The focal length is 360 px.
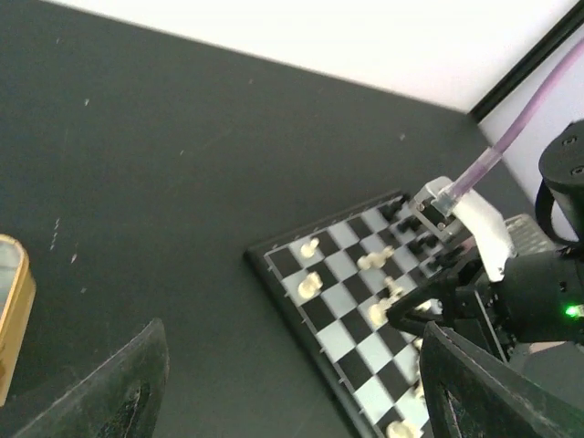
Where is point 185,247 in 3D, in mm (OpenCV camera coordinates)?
(-109, 26, 360)

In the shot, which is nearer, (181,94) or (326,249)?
(326,249)

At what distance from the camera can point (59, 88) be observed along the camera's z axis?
16.03 inches

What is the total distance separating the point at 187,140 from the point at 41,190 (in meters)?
0.17

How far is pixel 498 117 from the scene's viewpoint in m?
0.88

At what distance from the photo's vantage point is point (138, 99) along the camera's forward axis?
44.7cm

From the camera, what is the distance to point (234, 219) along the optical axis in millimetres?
404

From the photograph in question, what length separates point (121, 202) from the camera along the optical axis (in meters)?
0.36

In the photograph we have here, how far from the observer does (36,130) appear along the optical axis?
364 millimetres

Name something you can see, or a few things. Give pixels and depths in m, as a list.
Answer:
- gold-rimmed tray [11,305]: 0.230 m

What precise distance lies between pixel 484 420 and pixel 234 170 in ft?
1.34

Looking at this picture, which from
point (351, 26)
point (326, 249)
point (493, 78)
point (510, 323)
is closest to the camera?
point (510, 323)

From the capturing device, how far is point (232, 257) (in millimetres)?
375

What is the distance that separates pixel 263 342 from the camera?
1.108ft

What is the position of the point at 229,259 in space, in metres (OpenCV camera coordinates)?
(-0.067, 0.040, 0.372)

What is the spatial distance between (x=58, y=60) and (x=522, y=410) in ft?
1.78

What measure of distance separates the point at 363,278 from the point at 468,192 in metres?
0.19
